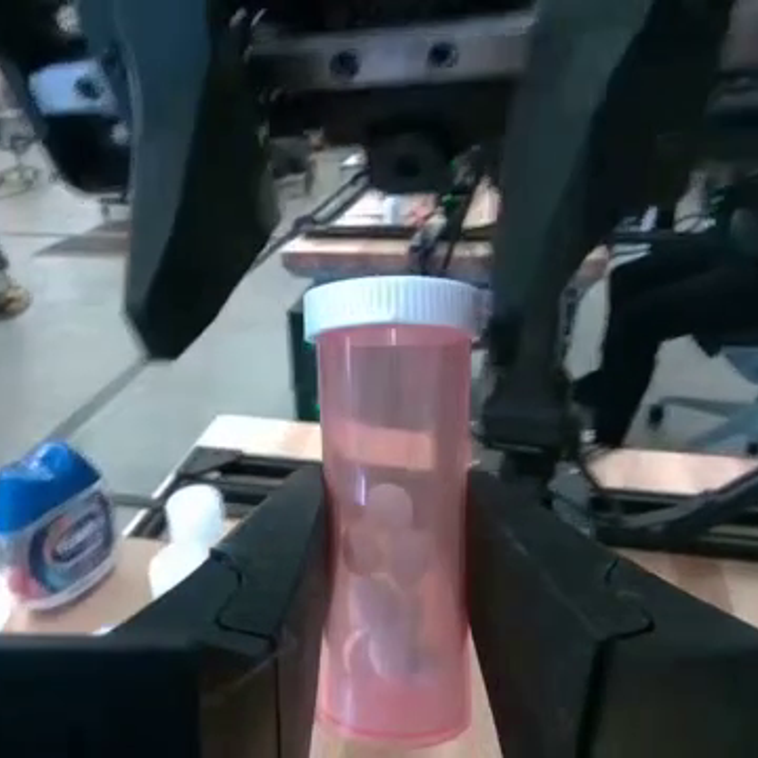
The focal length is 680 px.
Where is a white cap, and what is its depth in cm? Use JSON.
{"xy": [194, 508], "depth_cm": 40.3}
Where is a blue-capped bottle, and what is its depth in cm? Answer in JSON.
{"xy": [53, 535], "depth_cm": 39.5}
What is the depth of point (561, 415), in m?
0.611
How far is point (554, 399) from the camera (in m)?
0.608
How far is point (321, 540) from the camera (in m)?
0.089
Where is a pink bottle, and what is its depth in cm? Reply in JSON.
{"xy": [390, 325], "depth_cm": 10.1}
